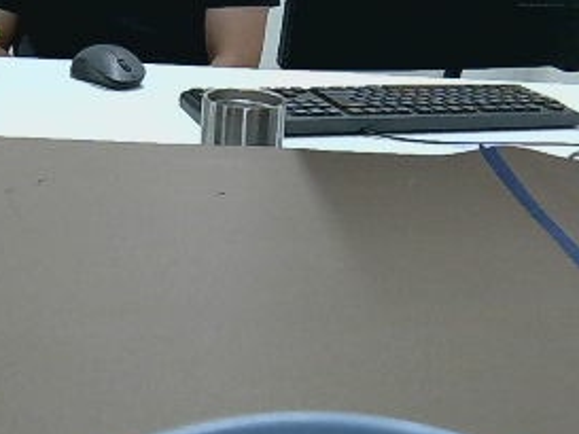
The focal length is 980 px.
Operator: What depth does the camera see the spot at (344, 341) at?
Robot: 39.3cm
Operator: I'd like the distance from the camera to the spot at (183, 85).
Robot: 118.3cm
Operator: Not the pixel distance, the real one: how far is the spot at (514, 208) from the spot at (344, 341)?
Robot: 20.6cm
